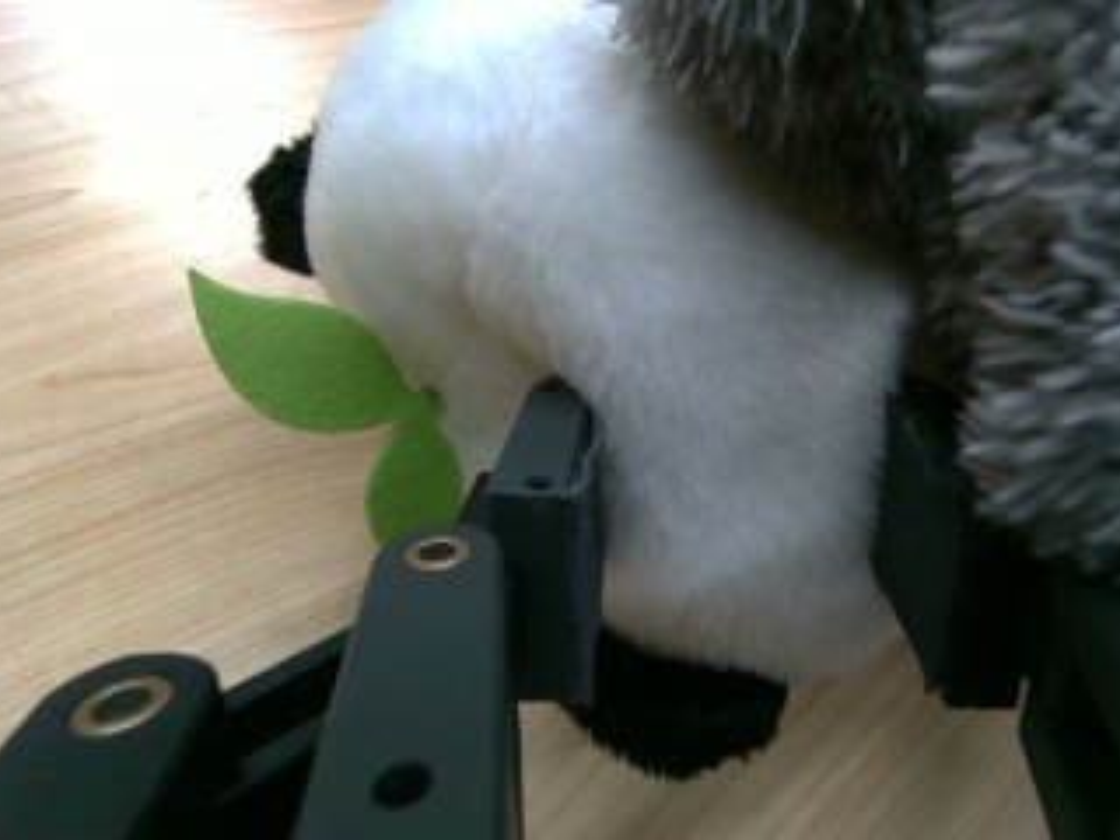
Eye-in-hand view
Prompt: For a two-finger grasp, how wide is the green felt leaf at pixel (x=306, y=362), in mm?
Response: Maybe 19 millimetres.

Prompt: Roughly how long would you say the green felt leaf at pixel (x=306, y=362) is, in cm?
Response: About 3.0 centimetres, I think.

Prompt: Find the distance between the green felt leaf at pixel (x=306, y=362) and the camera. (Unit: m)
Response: Looks like 0.113 metres.

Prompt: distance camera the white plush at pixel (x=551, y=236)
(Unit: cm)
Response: I'd estimate 9.4 centimetres.

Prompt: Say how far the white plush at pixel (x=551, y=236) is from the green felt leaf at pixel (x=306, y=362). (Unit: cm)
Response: I get 4.6 centimetres.

